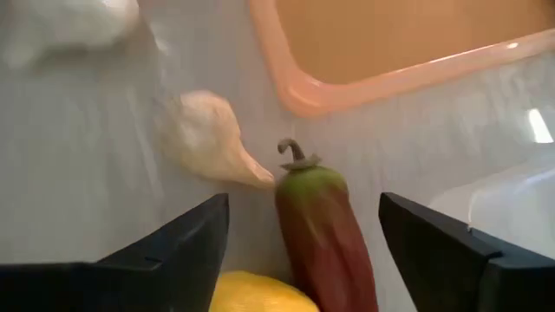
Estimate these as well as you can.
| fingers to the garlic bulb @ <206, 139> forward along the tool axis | 3.3 centimeters |
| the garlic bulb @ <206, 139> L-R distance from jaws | left: 4.7 centimeters |
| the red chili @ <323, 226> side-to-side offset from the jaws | right: 1.0 centimeters |
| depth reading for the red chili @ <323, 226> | 14.5 centimeters |
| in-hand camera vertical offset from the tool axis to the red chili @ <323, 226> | down: 2.9 centimeters |
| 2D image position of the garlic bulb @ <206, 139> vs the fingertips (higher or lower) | higher |
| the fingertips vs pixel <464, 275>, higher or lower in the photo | higher |
